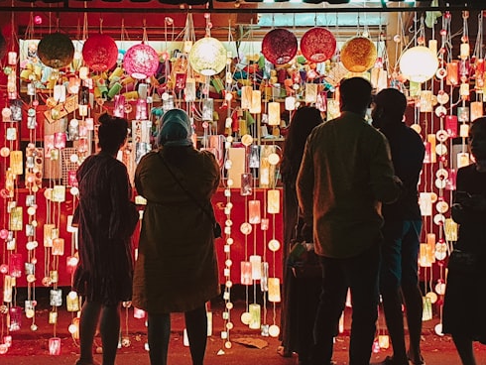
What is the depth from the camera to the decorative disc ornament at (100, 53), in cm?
588.7
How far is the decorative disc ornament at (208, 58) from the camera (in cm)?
592.6
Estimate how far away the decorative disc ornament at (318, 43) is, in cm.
597.7
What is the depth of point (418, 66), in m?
6.027
